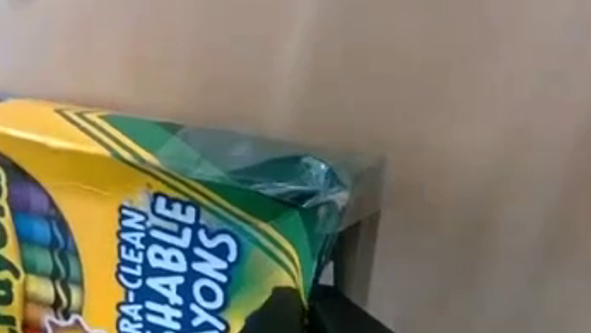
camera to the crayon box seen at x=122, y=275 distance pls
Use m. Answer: Roughly 0.116m.
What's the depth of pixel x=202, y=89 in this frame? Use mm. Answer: Close to 132mm.
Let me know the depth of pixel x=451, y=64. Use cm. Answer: Around 12.1cm.
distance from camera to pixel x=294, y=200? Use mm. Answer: Looks like 103mm.
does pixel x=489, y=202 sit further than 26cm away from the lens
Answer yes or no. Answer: No
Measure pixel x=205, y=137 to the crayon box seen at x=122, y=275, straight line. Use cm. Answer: It comes to 3.6cm.
